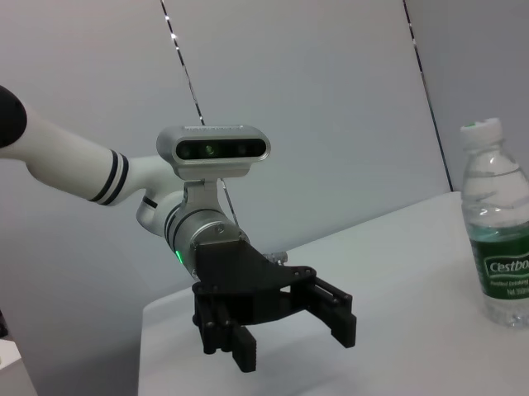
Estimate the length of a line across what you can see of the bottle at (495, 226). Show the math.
Real span ≈ 17.7 cm
Opposite edges: (495, 119), (495, 321)
Apparent span = 321 − 119 = 202 px
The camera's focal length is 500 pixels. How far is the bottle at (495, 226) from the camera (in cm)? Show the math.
Distance = focal length × real span / apparent span = 500 × 17.7 / 202 = 43.8 cm
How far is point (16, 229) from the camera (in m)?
0.782
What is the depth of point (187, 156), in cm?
40.8
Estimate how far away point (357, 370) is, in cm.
44.0
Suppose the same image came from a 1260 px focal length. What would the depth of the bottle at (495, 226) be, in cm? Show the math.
Distance = focal length × real span / apparent span = 1260 × 17.7 / 202 = 110.4 cm
